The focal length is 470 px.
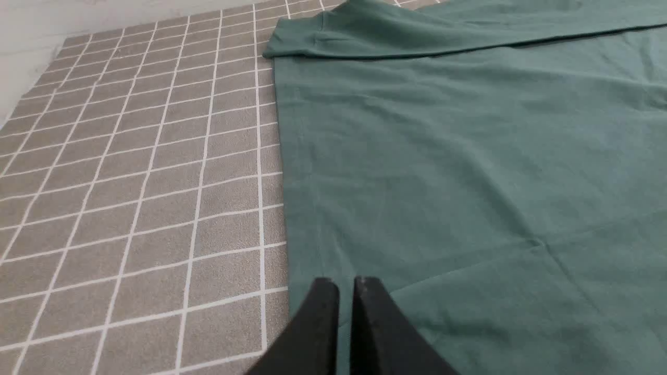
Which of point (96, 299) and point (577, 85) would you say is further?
point (577, 85)

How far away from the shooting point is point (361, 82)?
0.465 metres

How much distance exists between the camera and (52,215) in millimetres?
373

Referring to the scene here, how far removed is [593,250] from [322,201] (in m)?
0.175

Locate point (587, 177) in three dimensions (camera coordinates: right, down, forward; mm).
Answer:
(171, -11, 321)

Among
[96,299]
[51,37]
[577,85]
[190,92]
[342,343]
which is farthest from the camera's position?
[51,37]

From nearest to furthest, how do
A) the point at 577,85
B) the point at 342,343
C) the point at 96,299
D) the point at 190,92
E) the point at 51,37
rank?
1. the point at 342,343
2. the point at 96,299
3. the point at 577,85
4. the point at 190,92
5. the point at 51,37

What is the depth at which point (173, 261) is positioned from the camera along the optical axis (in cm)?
31.6

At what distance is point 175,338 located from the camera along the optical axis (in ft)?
0.882

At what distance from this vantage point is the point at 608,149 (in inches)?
13.32

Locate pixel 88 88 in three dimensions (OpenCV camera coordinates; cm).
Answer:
(-28.5, -12.1, 54.7)

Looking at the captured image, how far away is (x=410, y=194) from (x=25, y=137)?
0.398 metres

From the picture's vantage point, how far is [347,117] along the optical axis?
0.421 m

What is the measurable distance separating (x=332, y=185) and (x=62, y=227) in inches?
8.17

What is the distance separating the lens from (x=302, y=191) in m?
0.352

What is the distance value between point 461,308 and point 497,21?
1.182 feet

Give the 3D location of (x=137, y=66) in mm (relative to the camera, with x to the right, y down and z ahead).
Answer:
(-242, -156, 578)

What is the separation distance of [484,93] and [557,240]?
0.171 m

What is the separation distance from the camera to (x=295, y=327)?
8.9 centimetres

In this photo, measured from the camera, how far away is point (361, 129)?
1.325ft

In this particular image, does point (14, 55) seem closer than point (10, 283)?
No

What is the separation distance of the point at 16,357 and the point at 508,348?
27.6 cm

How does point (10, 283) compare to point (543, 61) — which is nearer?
point (10, 283)
